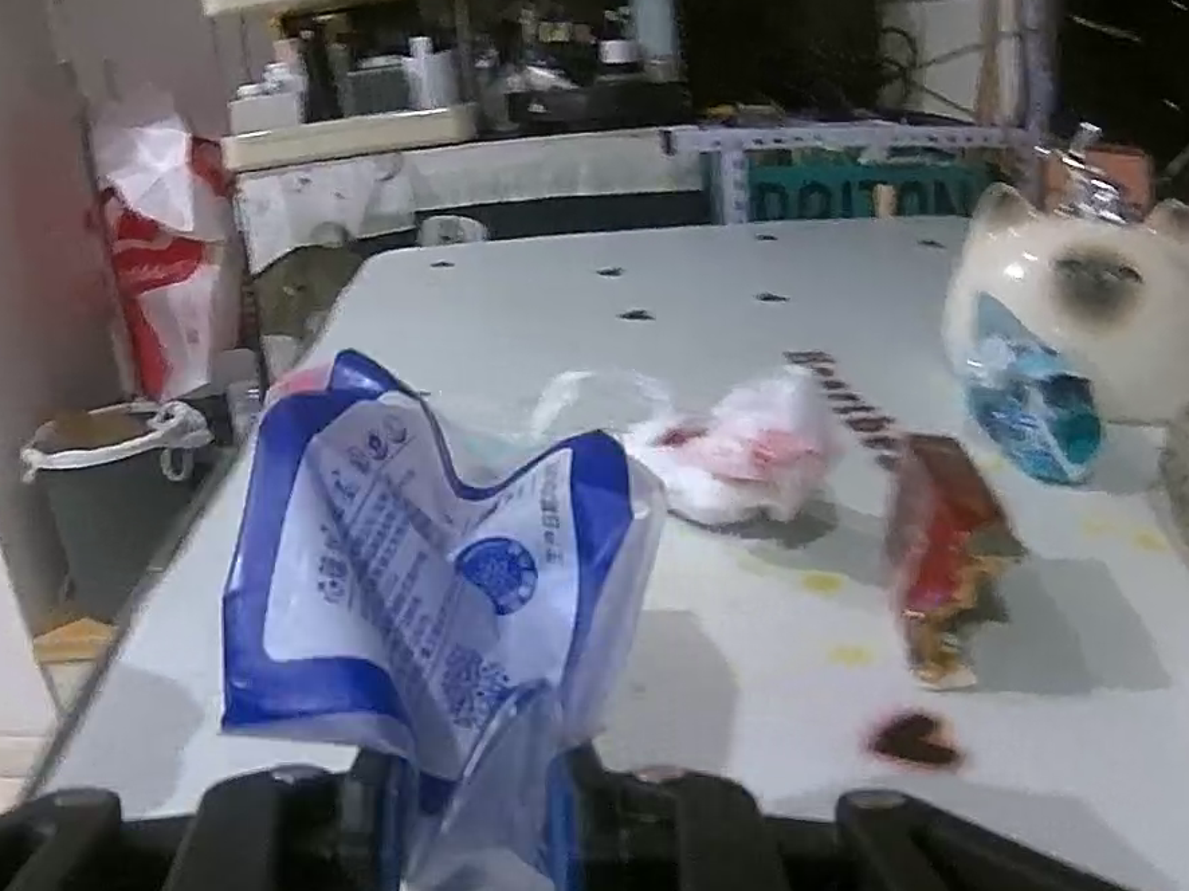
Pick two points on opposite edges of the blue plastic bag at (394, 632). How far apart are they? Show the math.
Physical span ≈ 5.5 cm
Edge pixels: (226, 581), (605, 696)
Span in pixels = √((605 − 226)² + (696 − 581)²) = 396 px
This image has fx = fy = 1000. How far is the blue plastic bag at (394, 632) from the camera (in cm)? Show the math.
Depth = focal length × physical span ÷ span in pixels = 1000 × 5.5 ÷ 396 = 13.9 cm
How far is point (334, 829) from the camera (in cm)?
9.5
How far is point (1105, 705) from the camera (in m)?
0.272
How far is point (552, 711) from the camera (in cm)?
13.0
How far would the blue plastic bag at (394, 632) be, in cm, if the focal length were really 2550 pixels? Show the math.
Depth = focal length × physical span ÷ span in pixels = 2550 × 5.5 ÷ 396 = 35.4 cm
